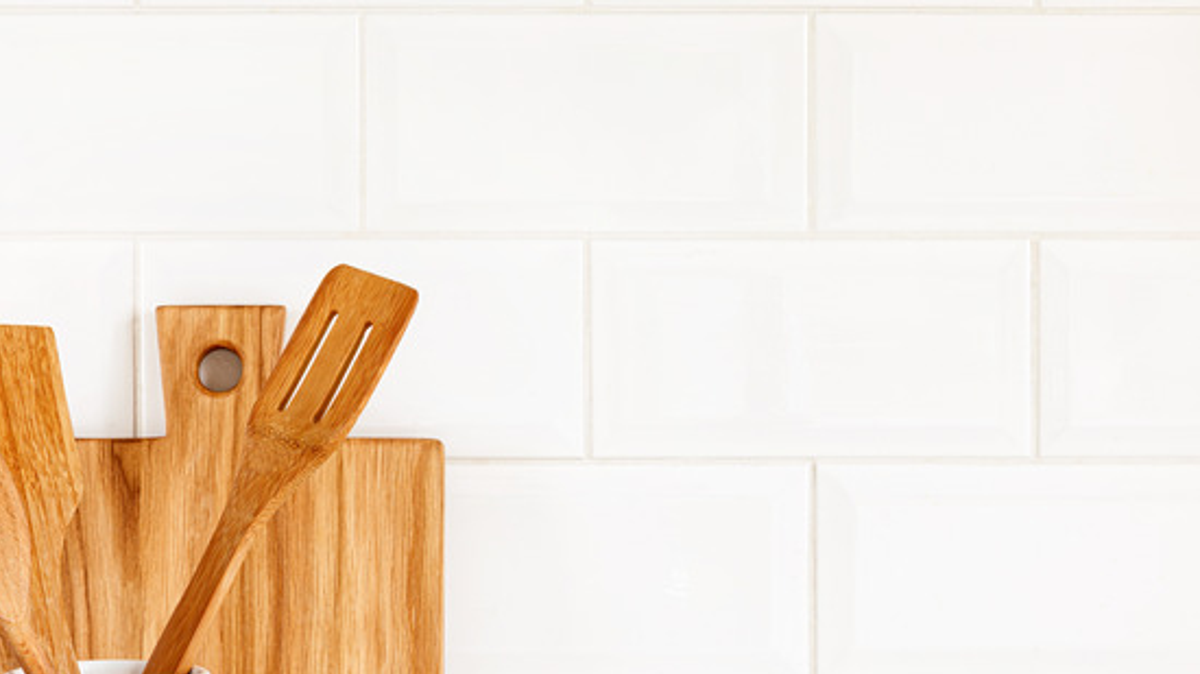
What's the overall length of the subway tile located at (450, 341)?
21.2 cm

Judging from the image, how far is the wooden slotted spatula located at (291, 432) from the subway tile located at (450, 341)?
12.7 cm

